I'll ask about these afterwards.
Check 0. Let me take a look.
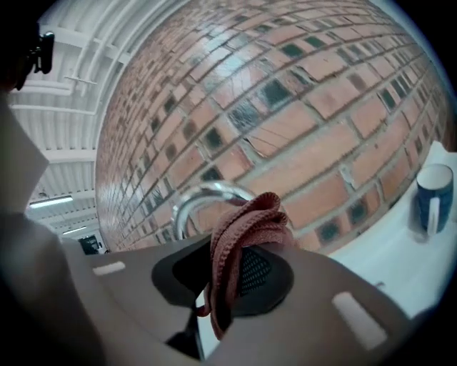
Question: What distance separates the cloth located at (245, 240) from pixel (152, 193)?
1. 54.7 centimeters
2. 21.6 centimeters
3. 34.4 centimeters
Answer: 3

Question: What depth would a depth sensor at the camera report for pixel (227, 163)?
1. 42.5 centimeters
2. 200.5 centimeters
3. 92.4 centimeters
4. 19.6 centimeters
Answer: 4

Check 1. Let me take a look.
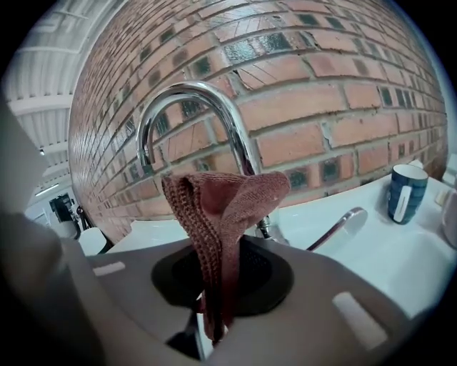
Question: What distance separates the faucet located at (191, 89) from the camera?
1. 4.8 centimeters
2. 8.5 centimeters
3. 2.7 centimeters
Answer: 2

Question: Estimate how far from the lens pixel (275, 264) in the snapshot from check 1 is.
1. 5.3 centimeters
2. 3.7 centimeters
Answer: 1

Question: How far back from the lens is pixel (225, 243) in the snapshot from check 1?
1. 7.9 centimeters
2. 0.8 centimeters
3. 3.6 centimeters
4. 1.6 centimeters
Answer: 1

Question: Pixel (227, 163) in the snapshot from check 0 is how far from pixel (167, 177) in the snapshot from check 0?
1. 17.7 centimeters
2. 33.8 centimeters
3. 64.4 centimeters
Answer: 1

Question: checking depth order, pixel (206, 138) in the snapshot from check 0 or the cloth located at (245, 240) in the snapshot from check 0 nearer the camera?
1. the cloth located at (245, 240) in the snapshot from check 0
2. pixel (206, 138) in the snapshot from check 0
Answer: 1

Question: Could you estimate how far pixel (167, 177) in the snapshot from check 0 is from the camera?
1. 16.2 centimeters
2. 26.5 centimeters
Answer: 2

